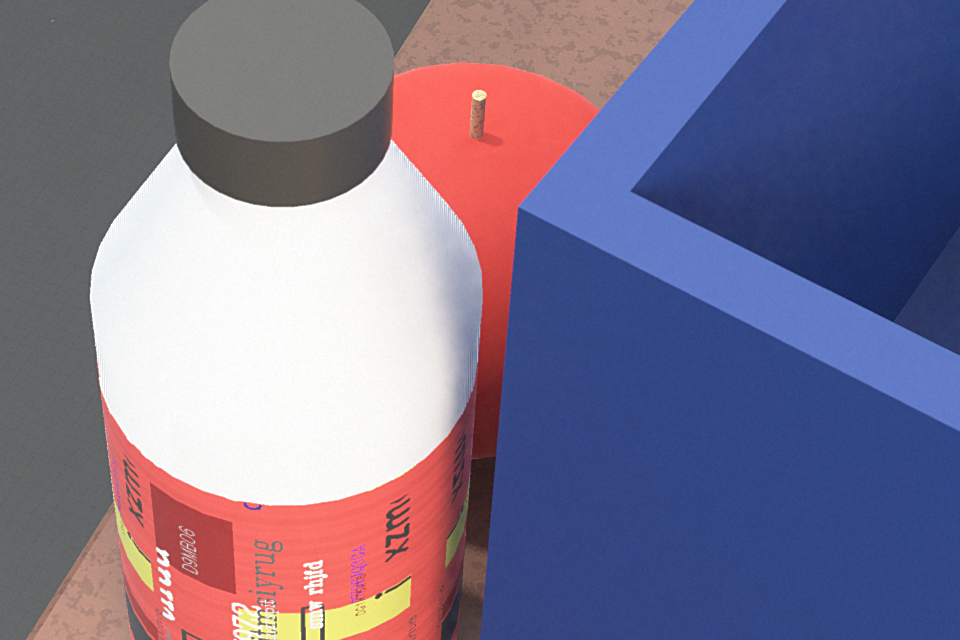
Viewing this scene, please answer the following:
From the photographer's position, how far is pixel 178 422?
355 millimetres

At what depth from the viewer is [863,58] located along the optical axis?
1.238 ft

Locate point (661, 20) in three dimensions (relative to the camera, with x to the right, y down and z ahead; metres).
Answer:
(0.041, -0.068, 0.563)

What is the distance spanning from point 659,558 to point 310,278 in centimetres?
6.1

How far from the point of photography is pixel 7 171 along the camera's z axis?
5.263ft

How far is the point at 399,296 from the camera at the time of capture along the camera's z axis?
35.1cm

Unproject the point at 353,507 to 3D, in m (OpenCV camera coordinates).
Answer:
(-0.019, 0.028, 0.368)

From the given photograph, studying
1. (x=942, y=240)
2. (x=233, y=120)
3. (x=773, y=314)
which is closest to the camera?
(x=773, y=314)

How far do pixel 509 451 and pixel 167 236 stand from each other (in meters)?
0.057

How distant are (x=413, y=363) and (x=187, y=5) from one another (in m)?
1.382

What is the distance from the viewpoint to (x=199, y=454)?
358 mm

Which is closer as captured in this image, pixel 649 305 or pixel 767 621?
pixel 649 305

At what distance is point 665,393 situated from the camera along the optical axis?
1.013 ft

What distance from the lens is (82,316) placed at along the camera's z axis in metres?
1.533

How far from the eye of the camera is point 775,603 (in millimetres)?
326

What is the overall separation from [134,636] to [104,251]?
0.087m

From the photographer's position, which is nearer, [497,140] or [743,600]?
[743,600]
